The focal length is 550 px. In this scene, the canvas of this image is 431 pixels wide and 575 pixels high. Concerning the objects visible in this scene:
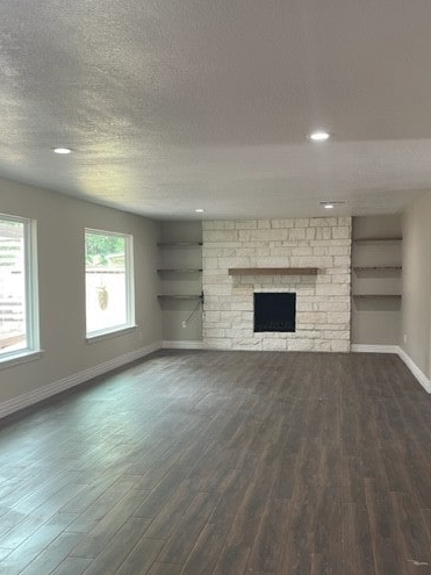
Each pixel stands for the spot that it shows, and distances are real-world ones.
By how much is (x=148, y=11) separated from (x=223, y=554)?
7.70 ft

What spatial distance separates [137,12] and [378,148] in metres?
2.52

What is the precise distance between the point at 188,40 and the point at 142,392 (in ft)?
15.3

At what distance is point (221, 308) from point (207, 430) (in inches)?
197

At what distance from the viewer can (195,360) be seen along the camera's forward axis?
8.48 metres

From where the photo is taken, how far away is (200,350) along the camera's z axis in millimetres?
9579

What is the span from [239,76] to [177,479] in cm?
247

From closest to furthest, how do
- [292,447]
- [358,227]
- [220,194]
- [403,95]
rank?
[403,95] → [292,447] → [220,194] → [358,227]

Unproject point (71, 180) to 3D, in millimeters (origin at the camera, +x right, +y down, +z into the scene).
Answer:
(-1407, -1041, 5483)

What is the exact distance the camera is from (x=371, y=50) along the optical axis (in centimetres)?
231

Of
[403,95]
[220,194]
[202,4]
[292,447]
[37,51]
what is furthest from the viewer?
[220,194]

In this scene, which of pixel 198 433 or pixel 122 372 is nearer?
pixel 198 433

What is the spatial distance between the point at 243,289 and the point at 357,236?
211 centimetres

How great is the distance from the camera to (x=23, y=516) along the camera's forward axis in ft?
10.0

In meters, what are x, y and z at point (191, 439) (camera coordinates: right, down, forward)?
(-0.20, 1.24, 4.45)

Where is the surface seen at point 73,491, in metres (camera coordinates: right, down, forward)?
(-0.88, 1.26, 3.39)

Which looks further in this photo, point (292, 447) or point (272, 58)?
point (292, 447)

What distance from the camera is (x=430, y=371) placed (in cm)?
602

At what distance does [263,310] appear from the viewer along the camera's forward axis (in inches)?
377

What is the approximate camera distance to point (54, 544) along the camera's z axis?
8.92ft

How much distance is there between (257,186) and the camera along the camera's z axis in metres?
5.87

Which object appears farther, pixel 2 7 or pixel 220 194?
pixel 220 194

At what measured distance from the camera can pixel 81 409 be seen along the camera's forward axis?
5486 millimetres
